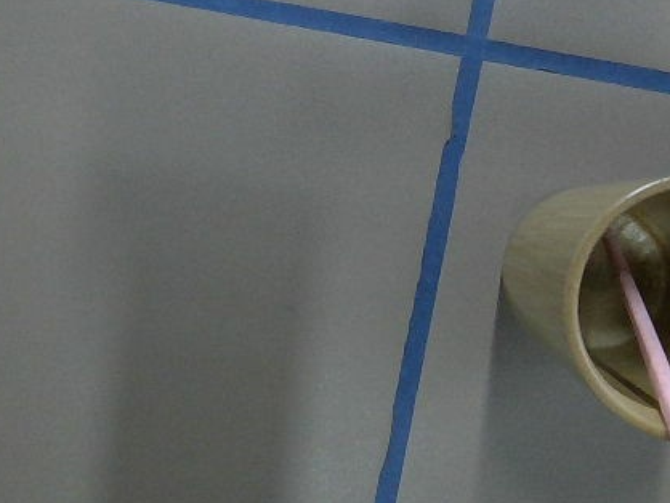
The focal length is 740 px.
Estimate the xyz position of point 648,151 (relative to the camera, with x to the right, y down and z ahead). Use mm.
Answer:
(148, -47, 342)

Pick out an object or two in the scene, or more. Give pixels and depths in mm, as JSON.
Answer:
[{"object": "tan cup", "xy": [548, 277], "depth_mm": 247}]

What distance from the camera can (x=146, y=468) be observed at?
365 mm

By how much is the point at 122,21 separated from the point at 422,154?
157mm

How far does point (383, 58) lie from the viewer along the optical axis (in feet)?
1.15

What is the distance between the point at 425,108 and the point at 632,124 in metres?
0.10

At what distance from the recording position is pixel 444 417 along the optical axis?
35.4cm

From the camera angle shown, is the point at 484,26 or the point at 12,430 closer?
the point at 484,26

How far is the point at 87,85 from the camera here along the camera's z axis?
14.16 inches

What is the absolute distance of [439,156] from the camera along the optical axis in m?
0.35

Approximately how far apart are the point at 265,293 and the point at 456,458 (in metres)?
0.12

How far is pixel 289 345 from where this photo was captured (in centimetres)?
35.8

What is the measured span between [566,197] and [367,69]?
0.11m

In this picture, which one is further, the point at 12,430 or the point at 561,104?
the point at 12,430

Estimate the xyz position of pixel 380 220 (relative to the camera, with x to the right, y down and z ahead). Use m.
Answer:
(0.022, -0.015, 0.353)

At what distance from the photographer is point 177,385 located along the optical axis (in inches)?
14.28

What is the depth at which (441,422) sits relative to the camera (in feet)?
1.16

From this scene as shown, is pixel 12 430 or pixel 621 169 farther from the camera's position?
pixel 12 430
